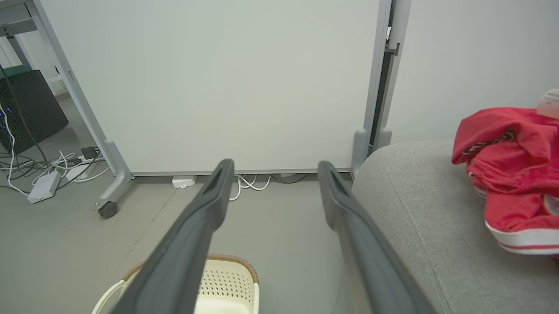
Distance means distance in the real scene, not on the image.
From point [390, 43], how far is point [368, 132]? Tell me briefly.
Approximately 10.7 in.
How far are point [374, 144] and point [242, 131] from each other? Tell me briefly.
Looks like 18.2 in.
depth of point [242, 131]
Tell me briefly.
Maybe 29.3 in.
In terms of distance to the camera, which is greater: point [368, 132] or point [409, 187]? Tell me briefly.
Point [368, 132], I'd say.
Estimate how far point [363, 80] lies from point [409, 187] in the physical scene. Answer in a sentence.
My estimate is 16.0 in.
